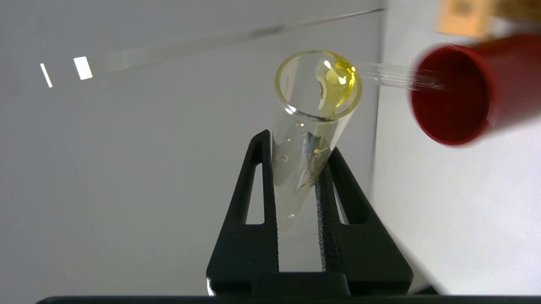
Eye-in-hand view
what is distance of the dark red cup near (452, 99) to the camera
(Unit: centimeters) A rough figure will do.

Around 26 cm

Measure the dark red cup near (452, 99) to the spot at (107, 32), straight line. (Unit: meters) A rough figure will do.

Around 0.39 m

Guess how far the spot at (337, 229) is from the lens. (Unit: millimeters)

Around 79 mm

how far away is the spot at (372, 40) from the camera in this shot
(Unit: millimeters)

Around 404 mm

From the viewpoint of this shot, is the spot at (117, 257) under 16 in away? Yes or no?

No

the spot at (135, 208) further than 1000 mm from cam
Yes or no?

No

